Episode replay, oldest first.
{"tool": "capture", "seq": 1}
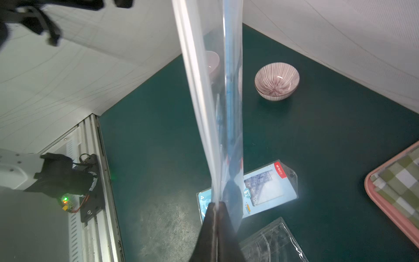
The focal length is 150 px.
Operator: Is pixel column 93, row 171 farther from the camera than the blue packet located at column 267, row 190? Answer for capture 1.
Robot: yes
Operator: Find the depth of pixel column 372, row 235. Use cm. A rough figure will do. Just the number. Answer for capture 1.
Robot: 26
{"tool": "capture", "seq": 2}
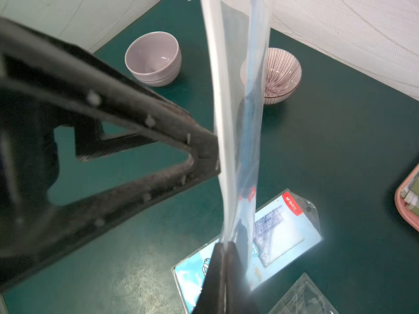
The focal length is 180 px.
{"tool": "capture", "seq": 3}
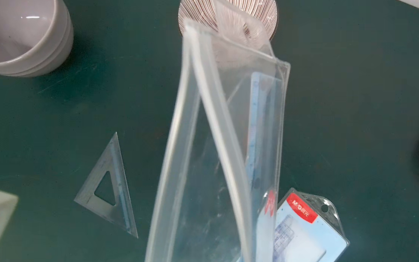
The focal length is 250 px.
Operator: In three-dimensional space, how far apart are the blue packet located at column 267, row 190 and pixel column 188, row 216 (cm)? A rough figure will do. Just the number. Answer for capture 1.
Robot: 20
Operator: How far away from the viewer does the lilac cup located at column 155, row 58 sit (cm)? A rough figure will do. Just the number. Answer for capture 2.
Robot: 43
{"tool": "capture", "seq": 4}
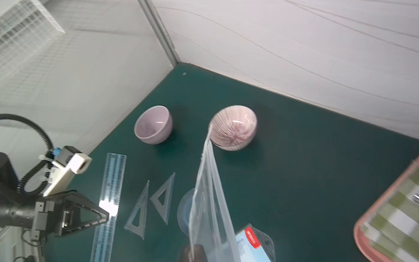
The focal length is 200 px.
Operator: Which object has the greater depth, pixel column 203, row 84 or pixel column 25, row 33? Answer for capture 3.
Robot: pixel column 25, row 33
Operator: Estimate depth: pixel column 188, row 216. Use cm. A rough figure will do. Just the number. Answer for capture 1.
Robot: 36
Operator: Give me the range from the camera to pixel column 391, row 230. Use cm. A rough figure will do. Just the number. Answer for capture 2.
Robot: 25
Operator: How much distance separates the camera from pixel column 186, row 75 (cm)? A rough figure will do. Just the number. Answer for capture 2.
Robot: 43
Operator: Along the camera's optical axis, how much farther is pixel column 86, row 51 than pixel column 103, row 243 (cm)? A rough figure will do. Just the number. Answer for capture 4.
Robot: 28
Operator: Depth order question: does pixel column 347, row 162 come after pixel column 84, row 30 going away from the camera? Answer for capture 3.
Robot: no
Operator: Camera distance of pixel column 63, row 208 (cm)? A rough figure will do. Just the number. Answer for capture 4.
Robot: 30
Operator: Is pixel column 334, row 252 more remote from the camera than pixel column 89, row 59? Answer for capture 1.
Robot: no
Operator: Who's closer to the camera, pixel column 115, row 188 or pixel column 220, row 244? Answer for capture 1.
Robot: pixel column 220, row 244
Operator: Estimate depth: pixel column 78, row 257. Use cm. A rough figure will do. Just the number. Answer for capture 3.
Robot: 30
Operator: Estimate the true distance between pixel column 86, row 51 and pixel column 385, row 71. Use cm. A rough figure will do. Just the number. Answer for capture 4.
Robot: 74
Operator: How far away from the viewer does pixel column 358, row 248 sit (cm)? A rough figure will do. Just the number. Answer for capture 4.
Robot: 33
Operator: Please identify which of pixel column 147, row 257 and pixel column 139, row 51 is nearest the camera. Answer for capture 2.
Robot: pixel column 147, row 257
